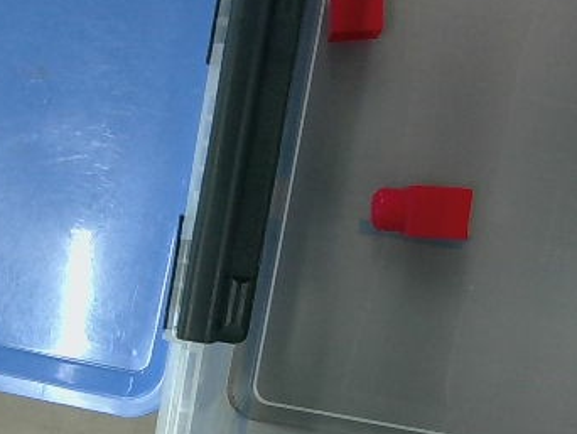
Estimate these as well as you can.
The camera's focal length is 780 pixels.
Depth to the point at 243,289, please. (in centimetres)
35.7 centimetres
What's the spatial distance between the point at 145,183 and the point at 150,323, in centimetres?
9.5 centimetres
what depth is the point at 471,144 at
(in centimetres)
51.9 centimetres
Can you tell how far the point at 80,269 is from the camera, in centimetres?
51.8 centimetres
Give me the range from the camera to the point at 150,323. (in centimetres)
52.1 centimetres
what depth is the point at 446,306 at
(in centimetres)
52.2 centimetres
